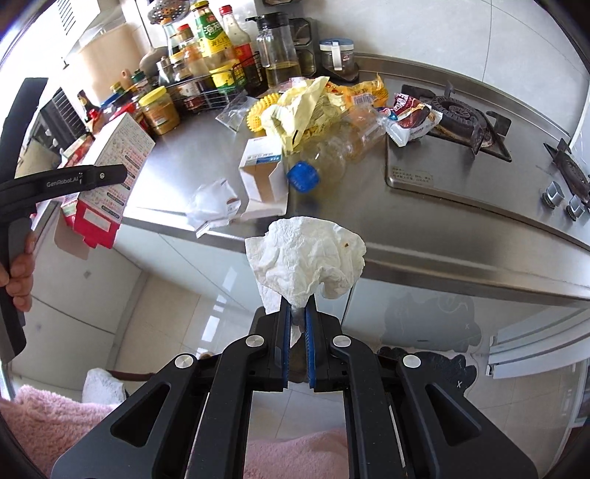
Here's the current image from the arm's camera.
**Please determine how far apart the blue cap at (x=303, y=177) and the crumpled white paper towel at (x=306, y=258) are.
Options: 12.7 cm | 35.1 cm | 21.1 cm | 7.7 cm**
12.7 cm

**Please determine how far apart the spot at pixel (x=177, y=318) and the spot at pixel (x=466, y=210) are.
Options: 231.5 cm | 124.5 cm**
124.5 cm

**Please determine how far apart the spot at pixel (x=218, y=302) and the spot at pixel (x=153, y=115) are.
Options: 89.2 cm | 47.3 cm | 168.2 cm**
89.2 cm

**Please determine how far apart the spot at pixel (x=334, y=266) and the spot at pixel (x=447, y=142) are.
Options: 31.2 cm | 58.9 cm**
31.2 cm

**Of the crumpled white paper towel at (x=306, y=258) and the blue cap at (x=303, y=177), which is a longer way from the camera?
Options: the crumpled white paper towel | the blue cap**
the blue cap

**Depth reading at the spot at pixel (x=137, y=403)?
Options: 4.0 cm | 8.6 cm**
4.0 cm

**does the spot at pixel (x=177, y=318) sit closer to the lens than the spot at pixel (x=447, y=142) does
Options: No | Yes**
No

